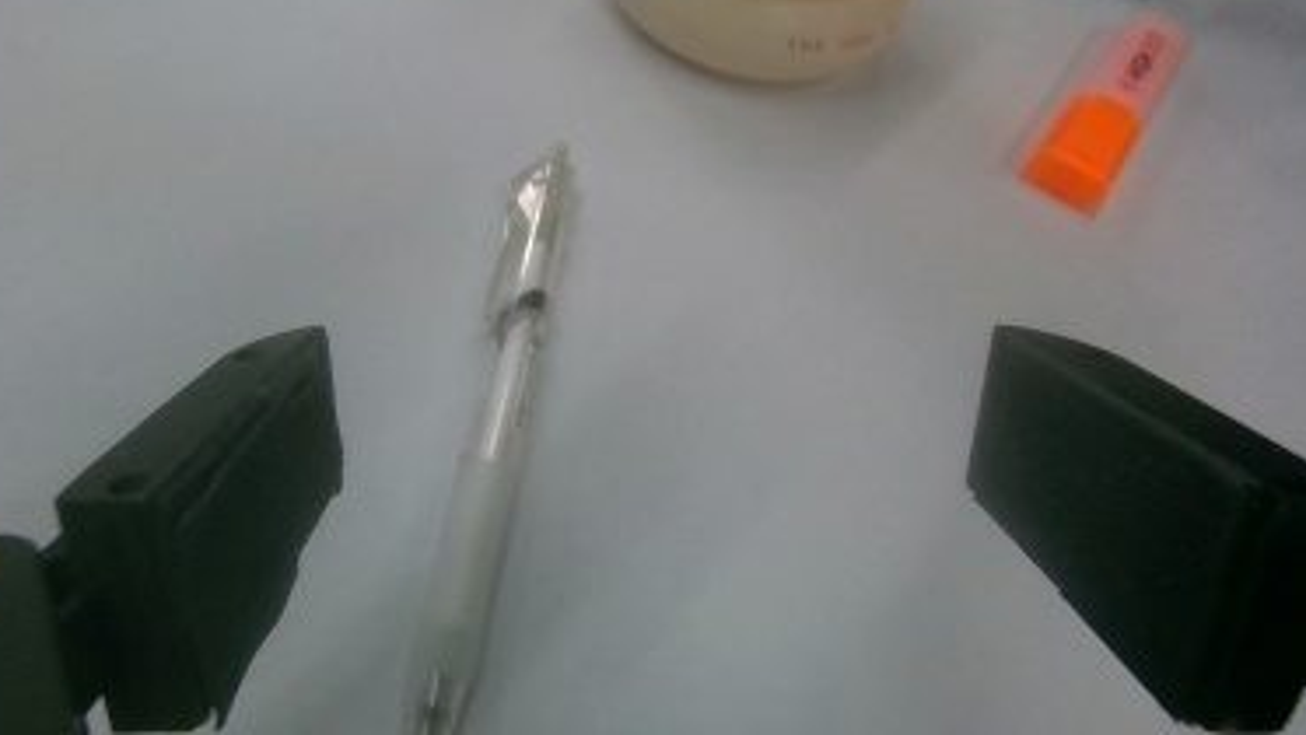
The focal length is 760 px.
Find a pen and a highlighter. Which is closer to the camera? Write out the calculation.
Pen: pixel (456, 614), depth ~ 13.9 cm
Highlighter: pixel (1080, 152), depth ~ 22.7 cm
Depths: 13.9 < 22.7
Closer to the camera: pen
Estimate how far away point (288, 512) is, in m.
0.08
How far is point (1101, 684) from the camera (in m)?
0.15
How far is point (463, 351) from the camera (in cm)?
17.1
